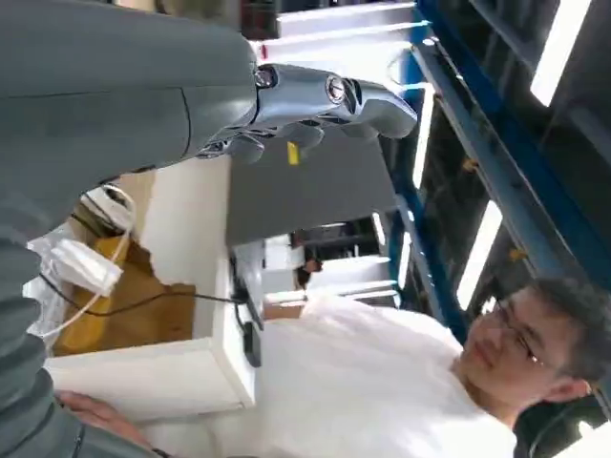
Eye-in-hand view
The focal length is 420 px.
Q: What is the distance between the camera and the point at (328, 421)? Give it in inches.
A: 25.9 inches.
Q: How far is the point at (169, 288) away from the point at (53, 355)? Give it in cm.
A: 27.9 centimetres.
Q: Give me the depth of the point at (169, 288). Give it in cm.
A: 80.7 centimetres.
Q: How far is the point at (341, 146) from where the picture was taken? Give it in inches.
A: 26.5 inches.
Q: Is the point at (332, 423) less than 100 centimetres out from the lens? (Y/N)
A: Y.
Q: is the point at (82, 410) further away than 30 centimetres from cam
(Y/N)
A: Y.
